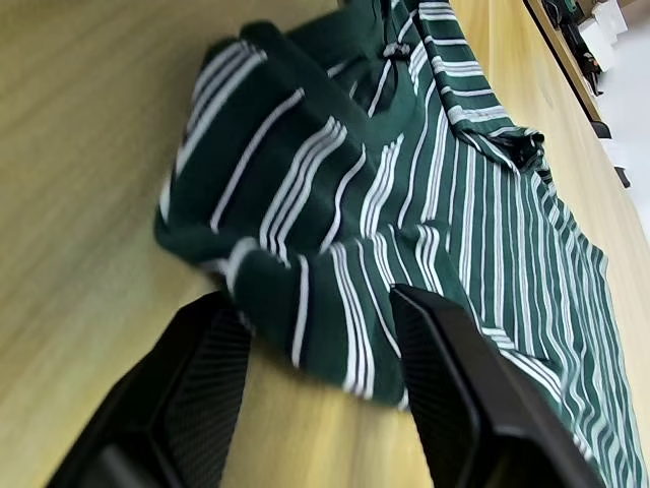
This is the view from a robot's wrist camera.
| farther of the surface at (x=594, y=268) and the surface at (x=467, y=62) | surface at (x=594, y=268) |
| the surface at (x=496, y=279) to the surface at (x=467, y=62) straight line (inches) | 8 |
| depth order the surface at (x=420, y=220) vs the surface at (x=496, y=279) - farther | surface at (x=496, y=279) |
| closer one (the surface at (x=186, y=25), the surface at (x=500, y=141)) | surface at (x=186, y=25) |
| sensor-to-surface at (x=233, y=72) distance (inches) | 4 |
